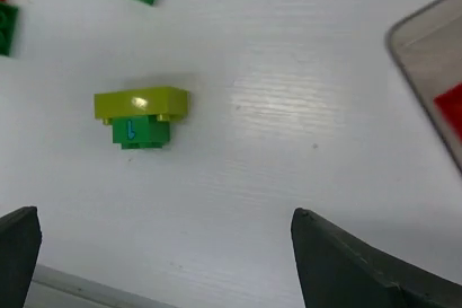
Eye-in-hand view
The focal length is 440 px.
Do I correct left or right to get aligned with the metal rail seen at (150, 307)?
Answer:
Left.
